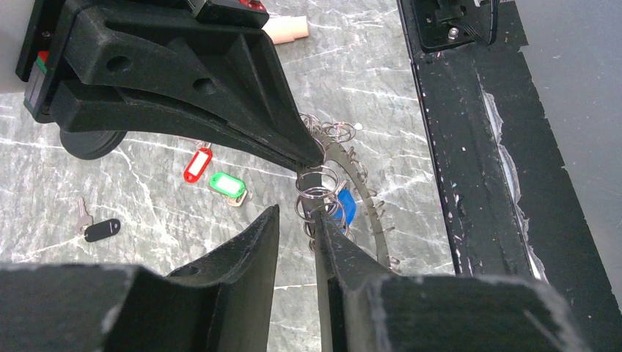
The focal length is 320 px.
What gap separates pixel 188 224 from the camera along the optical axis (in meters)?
0.382

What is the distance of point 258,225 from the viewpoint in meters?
0.118

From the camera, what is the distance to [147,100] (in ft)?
0.422

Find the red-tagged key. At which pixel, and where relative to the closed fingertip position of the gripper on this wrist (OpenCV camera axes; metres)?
(196, 165), offset (-0.138, -0.033, 0.252)

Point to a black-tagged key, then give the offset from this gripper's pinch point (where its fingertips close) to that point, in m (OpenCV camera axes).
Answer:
(101,230), offset (-0.262, 0.050, 0.254)

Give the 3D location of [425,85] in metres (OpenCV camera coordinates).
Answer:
(0.135, -0.108, 0.369)

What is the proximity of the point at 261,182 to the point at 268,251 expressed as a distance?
26.8 centimetres

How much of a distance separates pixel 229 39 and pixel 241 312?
0.429 ft

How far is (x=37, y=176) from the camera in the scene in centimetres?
46.1

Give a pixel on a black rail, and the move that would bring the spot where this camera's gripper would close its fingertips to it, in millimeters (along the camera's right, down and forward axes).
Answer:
(469,147), offset (176, -50, 186)

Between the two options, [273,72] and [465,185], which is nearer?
[273,72]

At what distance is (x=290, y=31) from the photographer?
0.416 metres

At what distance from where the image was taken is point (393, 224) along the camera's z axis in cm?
32.9

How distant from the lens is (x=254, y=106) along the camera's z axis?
162mm

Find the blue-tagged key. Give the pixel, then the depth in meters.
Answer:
(346, 208), 0.185 meters

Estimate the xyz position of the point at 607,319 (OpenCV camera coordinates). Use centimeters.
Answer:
(24.8, 11.8, 26.3)

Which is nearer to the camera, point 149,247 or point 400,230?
point 400,230

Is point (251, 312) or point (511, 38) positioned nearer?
point (251, 312)

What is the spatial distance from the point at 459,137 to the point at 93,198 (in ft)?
1.538

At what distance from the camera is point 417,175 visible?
0.340m

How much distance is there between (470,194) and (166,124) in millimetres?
292
